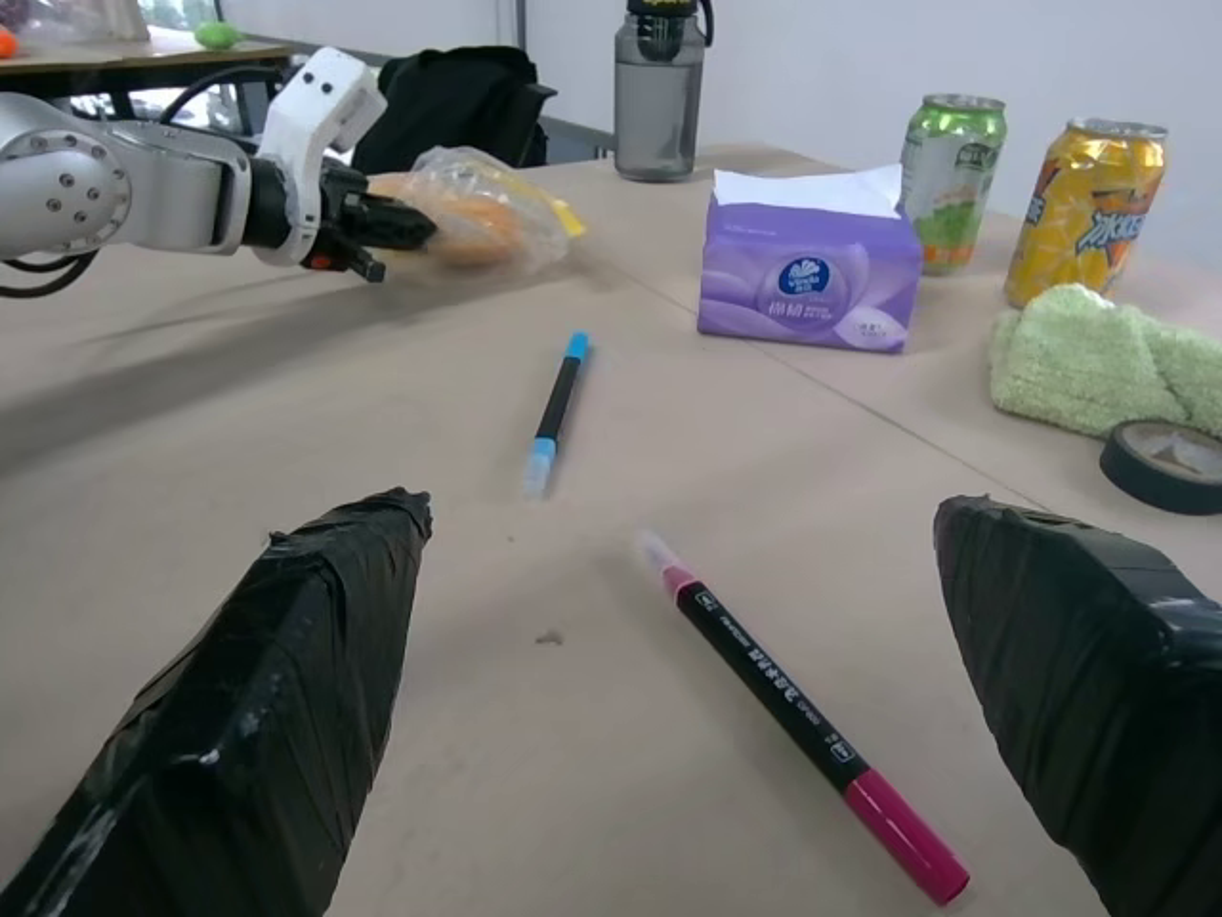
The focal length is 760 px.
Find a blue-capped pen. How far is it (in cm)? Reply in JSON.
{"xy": [541, 463], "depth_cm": 31.5}
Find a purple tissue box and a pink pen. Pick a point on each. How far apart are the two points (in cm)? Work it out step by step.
Purple tissue box: pixel (821, 277), depth ≈ 40.1 cm
Pink pen: pixel (871, 797), depth ≈ 19.4 cm
Difference across the image ≈ 19.0 cm
Depth difference = 40.1 - 19.4 = 20.7 cm
Distance = sqrt(difference across the image^2 + depth difference^2) = sqrt(19.0^2 + 20.7^2) = 28.1 cm
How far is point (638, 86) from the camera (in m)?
0.686
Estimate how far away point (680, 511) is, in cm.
30.2
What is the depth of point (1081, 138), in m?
0.414
